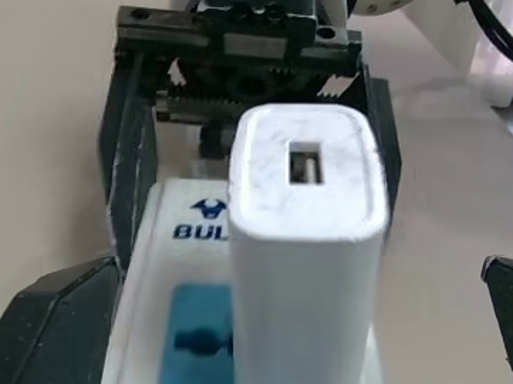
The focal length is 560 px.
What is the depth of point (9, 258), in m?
0.19
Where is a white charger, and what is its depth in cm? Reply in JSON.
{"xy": [309, 211], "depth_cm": 8.7}
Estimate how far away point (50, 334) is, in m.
0.07
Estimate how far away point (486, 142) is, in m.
0.27
